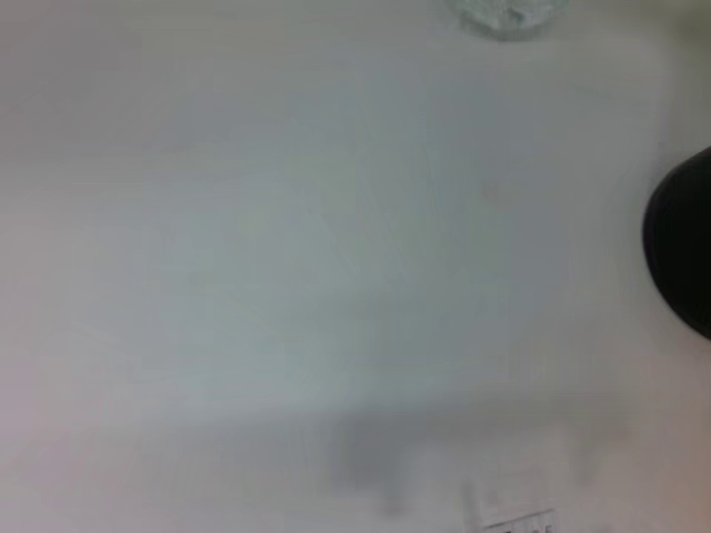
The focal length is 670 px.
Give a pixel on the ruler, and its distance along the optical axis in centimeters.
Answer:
(511, 516), 23.2 centimeters

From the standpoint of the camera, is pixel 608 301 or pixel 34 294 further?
pixel 608 301

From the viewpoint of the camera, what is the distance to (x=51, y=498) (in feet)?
0.684

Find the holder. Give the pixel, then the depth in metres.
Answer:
(683, 255), 0.240 metres

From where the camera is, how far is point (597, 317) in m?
0.255

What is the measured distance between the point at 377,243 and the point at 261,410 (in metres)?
0.072

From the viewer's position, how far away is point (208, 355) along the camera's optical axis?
226 mm

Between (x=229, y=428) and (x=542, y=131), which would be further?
(x=542, y=131)

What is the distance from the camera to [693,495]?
0.804 feet

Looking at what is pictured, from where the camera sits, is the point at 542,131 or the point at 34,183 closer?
the point at 34,183

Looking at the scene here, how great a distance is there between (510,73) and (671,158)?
0.244 feet

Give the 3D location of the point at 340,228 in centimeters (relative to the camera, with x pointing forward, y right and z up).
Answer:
(24.6, -0.8, 1.5)

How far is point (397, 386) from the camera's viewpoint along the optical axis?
23.5 cm

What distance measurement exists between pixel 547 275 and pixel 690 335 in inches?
2.37

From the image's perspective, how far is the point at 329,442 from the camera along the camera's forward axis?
227mm

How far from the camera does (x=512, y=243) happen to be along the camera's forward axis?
0.840ft

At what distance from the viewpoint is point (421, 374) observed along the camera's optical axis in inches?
9.36

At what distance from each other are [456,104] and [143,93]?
118 mm

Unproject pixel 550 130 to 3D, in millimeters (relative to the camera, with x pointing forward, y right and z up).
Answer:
(271, 75, 55)
